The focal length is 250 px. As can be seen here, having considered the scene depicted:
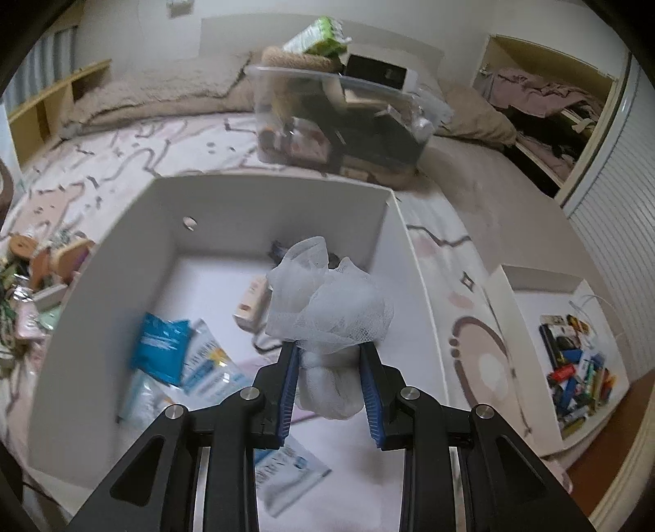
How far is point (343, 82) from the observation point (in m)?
0.313

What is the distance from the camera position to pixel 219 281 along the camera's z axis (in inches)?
10.99

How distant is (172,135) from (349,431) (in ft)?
2.503

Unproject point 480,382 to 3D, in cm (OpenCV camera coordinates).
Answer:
(17.6, 11.8, 24.1)

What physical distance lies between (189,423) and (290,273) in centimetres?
7.9

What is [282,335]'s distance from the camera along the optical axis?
0.112m

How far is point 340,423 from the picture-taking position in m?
0.201

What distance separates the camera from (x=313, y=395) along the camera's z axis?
0.114 meters

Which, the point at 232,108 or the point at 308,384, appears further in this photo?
the point at 232,108

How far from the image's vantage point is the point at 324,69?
31.7cm

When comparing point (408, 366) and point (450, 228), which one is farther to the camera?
point (450, 228)

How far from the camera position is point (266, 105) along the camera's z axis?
1.292ft

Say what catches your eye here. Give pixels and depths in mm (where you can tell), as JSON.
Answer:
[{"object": "small carton", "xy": [254, 303], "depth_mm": 246}, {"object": "full clear tub", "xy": [336, 119]}]

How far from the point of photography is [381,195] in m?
0.243

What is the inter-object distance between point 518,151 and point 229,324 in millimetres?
1211

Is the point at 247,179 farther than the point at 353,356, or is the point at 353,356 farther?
the point at 247,179

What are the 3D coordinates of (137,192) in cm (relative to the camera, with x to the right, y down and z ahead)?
(-37.1, -17.1, 36.2)

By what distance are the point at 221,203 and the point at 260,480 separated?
0.269 metres
